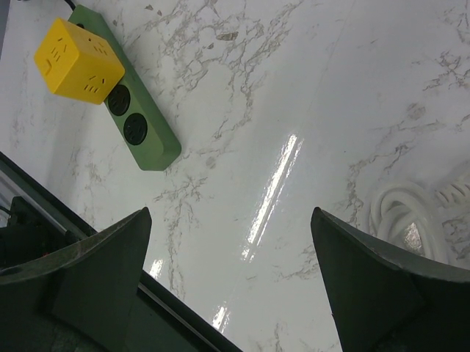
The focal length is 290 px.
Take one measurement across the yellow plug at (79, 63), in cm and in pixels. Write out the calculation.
Actual size ~ 7.9 cm
Edge pixels: (63, 95), (94, 34)
Apparent size = sqrt((94 - 63)**2 + (95 - 34)**2) = 68 px
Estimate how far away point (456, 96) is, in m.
0.21
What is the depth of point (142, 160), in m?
0.33
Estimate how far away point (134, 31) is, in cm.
36.6
